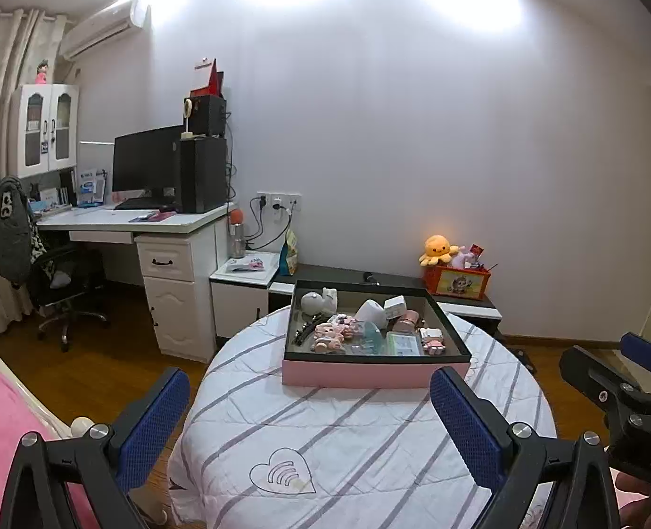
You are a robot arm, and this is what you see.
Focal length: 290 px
[INFO] closest to lens, the spot at (x=85, y=247) or the spot at (x=413, y=514): the spot at (x=413, y=514)
[INFO] the spot at (x=165, y=210) camera distance: 130.1 centimeters
[INFO] depth of the spot at (x=421, y=461): 26.7 centimeters
[INFO] sensor-to-spot at (x=146, y=71) distance: 130.6 centimeters
[INFO] camera distance the spot at (x=135, y=226) minus the spot at (x=365, y=426): 76.6 centimeters
[INFO] estimated 3D distance, the spot at (x=85, y=247) to the spot at (x=146, y=71): 125.0 centimeters
